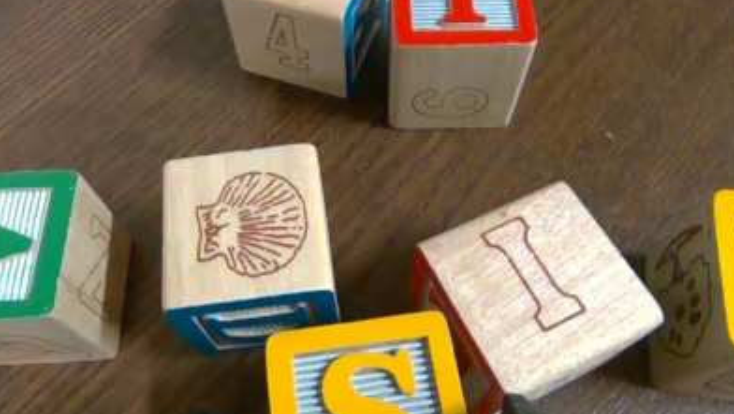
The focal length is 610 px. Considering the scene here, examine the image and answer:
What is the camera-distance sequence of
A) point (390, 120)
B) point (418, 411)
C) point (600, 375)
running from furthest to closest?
point (390, 120) > point (600, 375) > point (418, 411)

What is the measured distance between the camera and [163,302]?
0.10m

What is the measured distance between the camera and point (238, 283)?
0.10 m

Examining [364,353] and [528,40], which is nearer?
[364,353]

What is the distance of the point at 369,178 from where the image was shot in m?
0.15

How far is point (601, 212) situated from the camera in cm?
14.4

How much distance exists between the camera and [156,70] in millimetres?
166

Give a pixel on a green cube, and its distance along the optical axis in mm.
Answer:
[4, 265], 106 mm

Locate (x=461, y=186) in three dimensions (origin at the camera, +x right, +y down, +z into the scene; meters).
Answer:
(0.023, -0.005, 0.148)

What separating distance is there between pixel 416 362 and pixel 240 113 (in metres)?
0.09

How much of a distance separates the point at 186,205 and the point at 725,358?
9.7cm

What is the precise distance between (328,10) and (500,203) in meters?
0.06

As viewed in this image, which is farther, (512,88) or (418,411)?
(512,88)

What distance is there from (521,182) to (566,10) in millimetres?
59

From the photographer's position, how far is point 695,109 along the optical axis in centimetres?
15.8

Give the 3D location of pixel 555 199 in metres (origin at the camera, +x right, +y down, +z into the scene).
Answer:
(0.033, -0.001, 0.110)

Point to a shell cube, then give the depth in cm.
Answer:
(248,235), 10.7 cm

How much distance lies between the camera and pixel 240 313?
0.355ft

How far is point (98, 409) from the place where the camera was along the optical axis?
0.12m
